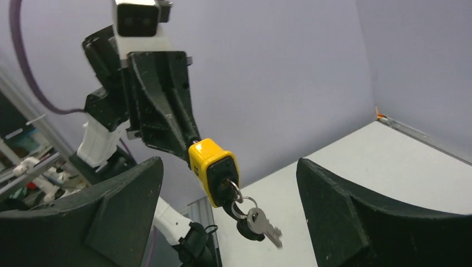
Q: The key, relative to the gripper: left side or right side?
A: I'd say right.
Q: what depth is the key at
A: Roughly 18.2 centimeters.
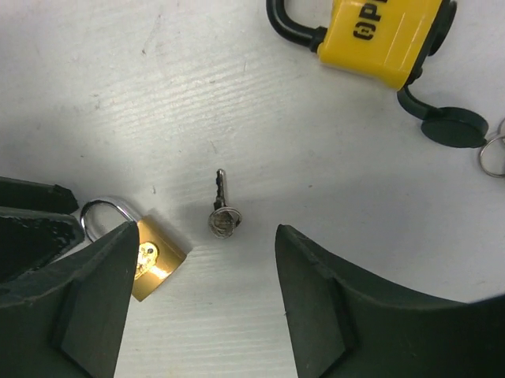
Q: The brass padlock, relative to the gripper: left side or right side?
A: I'd say left.
Q: what depth is the small silver key seen at [226, 218] at
A: Roughly 17.4 centimeters.
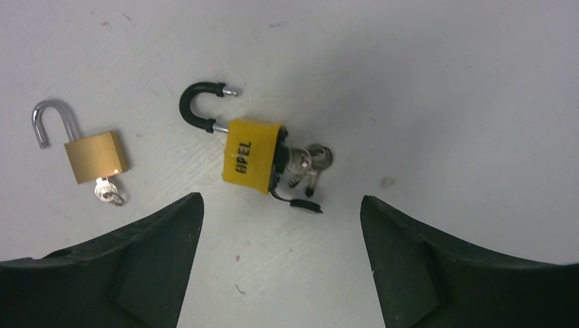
Q: The small brass padlock seen at [95, 153], relative to the gripper: left side or right side?
A: I'd say left.
Q: what depth is the small brass padlock seen at [95, 153] at
A: Roughly 21.3 centimeters.
